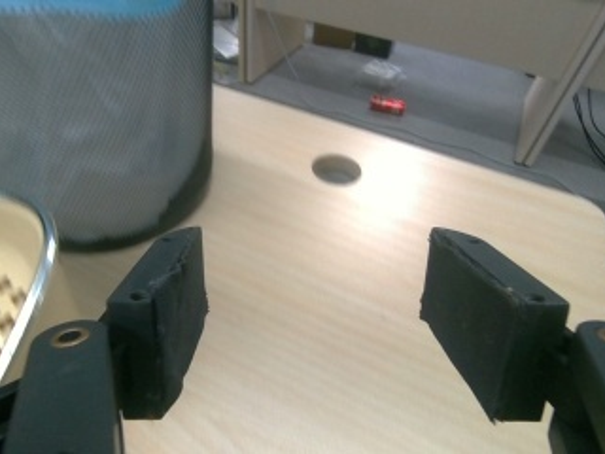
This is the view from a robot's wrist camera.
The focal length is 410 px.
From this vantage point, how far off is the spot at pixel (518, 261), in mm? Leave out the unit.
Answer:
351
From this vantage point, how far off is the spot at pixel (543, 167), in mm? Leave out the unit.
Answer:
1533
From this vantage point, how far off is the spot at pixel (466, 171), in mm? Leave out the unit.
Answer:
433
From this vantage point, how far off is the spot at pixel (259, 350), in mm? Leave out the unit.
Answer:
271
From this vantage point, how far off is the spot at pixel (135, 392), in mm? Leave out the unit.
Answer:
71
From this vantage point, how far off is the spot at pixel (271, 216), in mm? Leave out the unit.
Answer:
358
